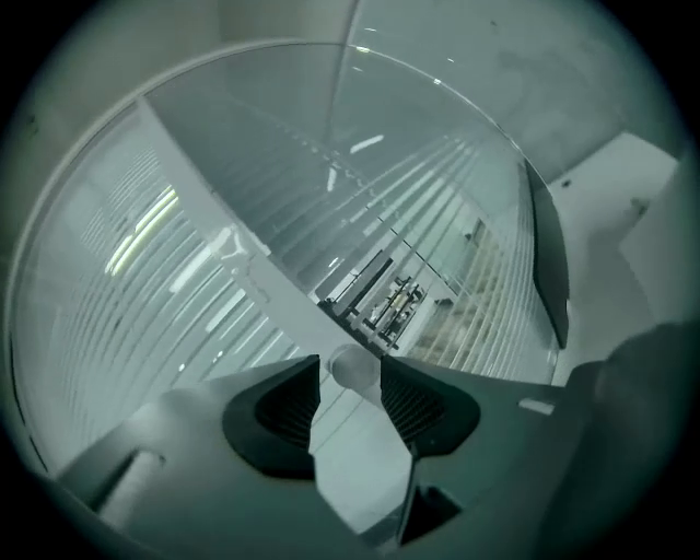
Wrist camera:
From where this photo was taken, how far away is the spot at pixel (356, 408)? Tell me briefly.
About 124 mm.

Can you tell me which is farther away, the spot at pixel (218, 236) or the spot at pixel (388, 226)? Tell me briefly.
My answer is the spot at pixel (388, 226).

Tell me the distance from the viewpoint to the spot at pixel (483, 312). Tell me briefly.
It's 190 mm away.

The spot at pixel (457, 383) or the spot at pixel (218, 224): which one is farther away from the camera? Tell me briefly.
My answer is the spot at pixel (218, 224).

Give me the depth of the spot at pixel (270, 187). Tell me briefly.
It's roughly 172 mm from the lens.

Please compute the straight-line distance between the spot at pixel (270, 187) and the spot at pixel (483, 312). Tell me briefly.
My estimate is 320 mm.

